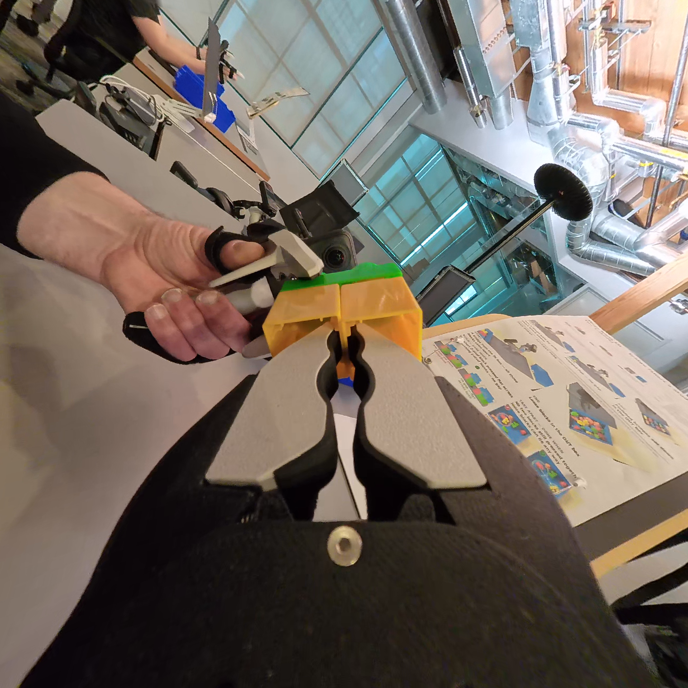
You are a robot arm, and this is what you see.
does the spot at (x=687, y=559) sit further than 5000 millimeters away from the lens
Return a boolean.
false

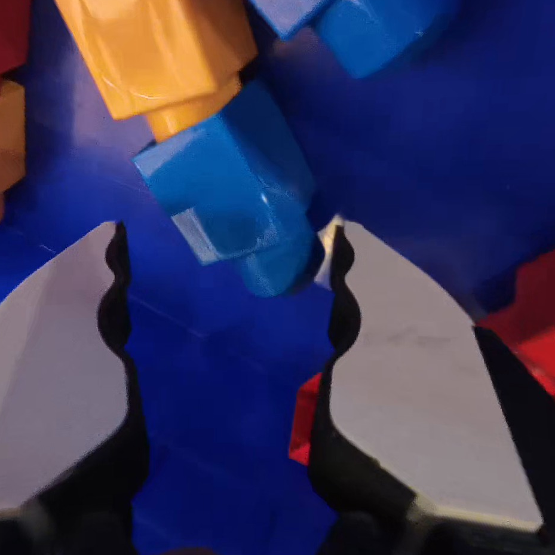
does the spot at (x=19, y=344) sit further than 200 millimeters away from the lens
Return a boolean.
false

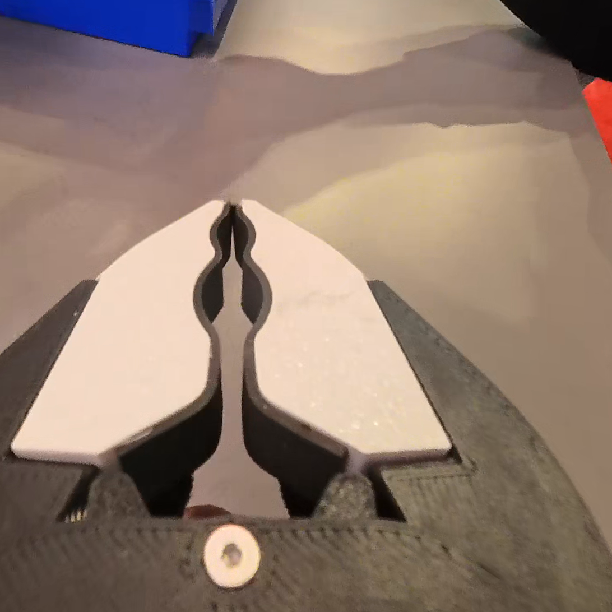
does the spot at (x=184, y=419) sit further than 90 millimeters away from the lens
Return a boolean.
false

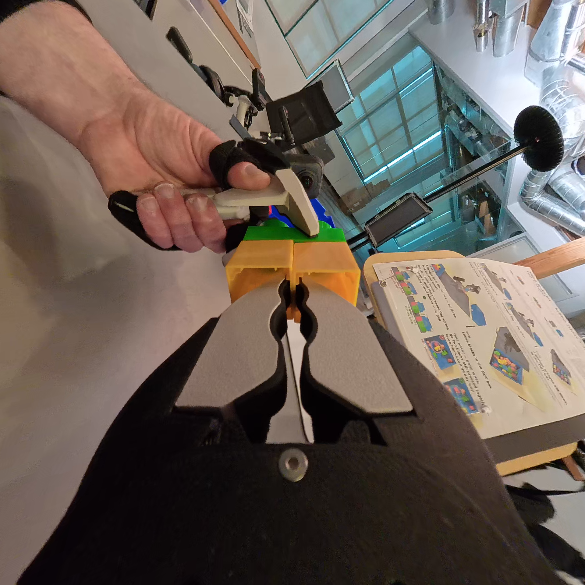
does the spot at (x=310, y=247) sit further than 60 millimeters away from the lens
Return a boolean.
true

